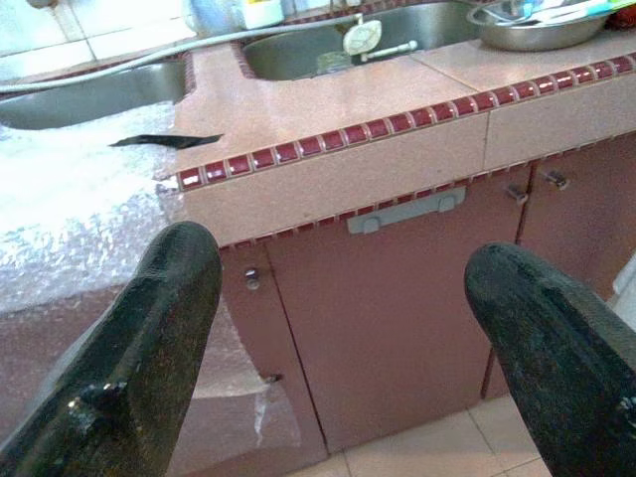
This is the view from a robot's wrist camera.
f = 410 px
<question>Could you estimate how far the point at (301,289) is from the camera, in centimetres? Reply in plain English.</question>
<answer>The distance from the camera to the point at (301,289) is 48.9 cm.</answer>
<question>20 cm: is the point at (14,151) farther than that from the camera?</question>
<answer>Yes</answer>
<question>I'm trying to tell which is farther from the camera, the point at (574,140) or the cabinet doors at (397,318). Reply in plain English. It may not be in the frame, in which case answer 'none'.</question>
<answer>Comparing the cabinet doors at (397,318) and the point at (574,140), the more distant object is the cabinet doors at (397,318).</answer>
